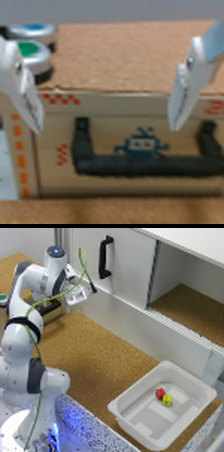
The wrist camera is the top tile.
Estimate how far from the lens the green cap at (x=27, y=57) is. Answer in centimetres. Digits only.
34.6
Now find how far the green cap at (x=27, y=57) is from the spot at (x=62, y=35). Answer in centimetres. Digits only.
11.7
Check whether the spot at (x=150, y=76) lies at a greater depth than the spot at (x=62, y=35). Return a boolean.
false
